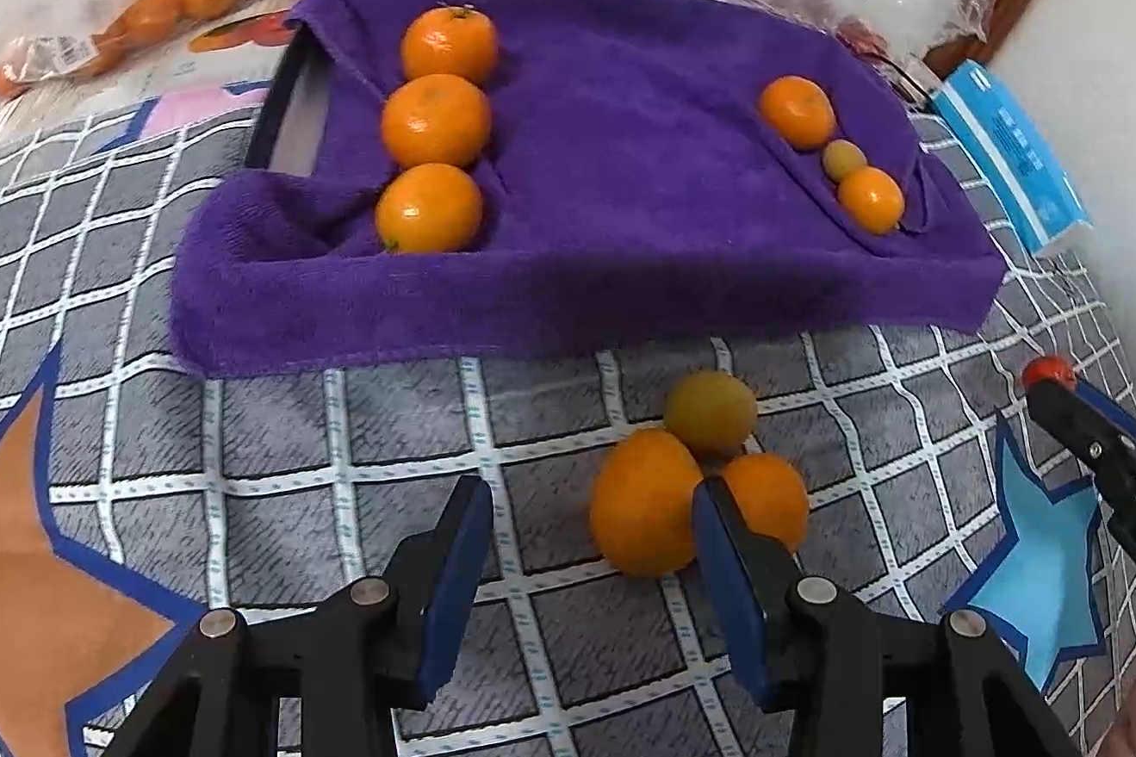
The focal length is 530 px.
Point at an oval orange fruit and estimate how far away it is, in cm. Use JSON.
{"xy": [641, 493], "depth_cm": 12.8}
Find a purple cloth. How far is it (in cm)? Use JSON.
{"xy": [650, 209], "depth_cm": 20.4}
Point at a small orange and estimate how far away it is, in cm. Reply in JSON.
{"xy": [794, 104], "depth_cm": 23.4}
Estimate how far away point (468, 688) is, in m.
0.113
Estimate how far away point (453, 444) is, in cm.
14.7
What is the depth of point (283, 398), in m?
0.139
